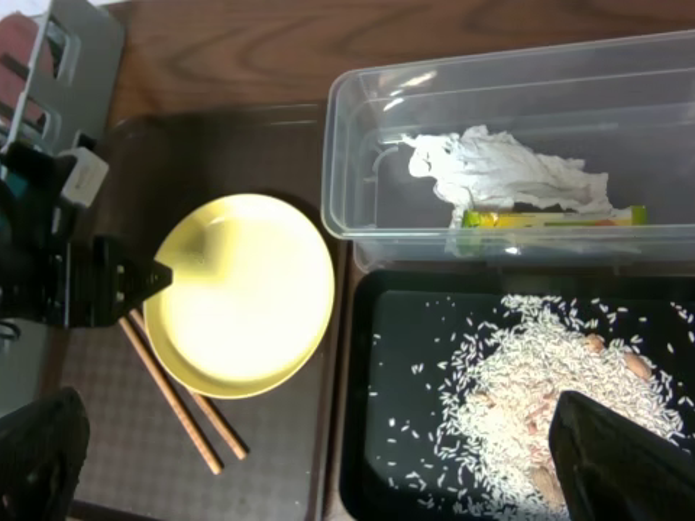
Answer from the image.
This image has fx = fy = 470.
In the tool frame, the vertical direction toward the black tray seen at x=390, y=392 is down.
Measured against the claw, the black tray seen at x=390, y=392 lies right.
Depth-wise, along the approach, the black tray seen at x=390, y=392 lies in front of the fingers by 22.9 centimetres.
